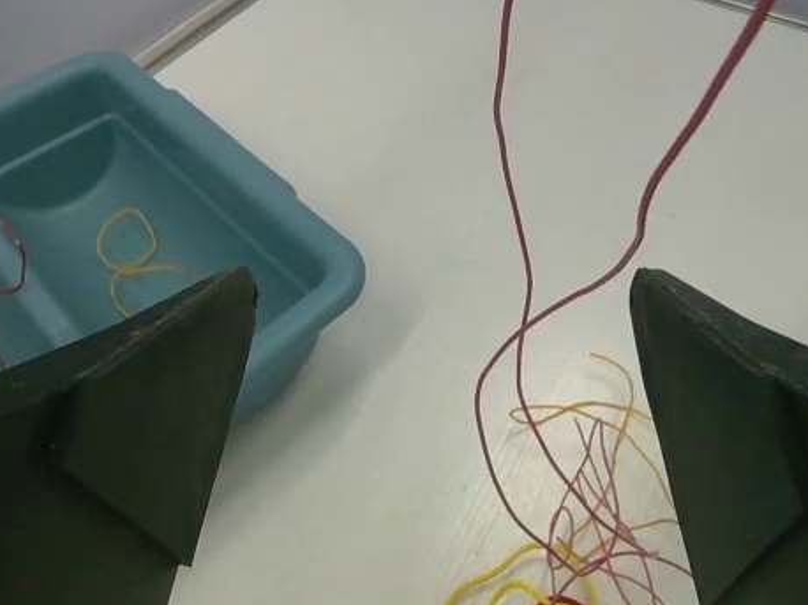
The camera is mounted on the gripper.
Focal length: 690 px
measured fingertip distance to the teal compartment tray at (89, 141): 17.6 in
